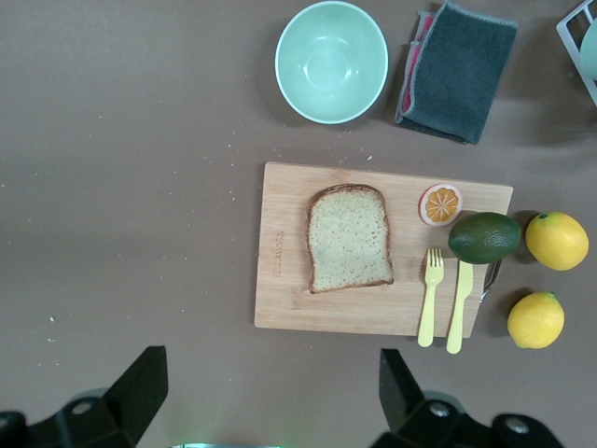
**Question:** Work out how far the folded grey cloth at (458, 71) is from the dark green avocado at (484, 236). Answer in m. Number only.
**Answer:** 0.197

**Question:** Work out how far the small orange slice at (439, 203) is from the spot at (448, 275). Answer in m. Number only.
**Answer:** 0.111

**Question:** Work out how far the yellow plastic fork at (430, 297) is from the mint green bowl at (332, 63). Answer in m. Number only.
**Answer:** 0.342

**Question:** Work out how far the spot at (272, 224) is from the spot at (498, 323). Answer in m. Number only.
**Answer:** 0.386

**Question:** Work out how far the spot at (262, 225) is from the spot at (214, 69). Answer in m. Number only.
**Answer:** 0.198

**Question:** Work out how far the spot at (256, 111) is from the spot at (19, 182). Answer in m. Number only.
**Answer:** 0.316

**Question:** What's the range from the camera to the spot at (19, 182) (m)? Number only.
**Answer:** 0.455

